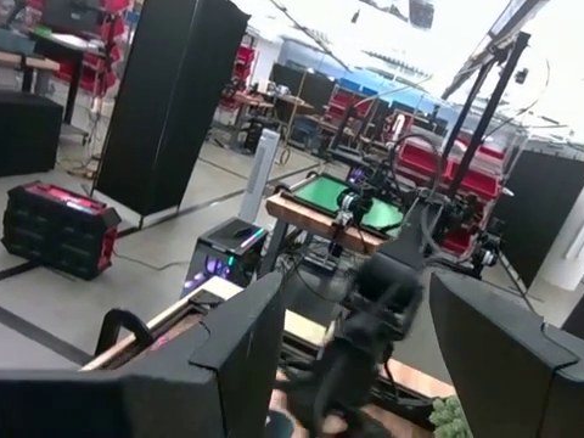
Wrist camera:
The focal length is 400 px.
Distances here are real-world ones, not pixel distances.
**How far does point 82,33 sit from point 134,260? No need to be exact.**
Approximately 2.7 meters

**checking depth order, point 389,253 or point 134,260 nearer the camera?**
Point 389,253

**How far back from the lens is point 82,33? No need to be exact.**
Approximately 4.0 meters

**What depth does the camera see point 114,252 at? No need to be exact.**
Approximately 2.6 meters

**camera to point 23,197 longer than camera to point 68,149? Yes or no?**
No

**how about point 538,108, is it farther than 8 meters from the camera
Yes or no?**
No

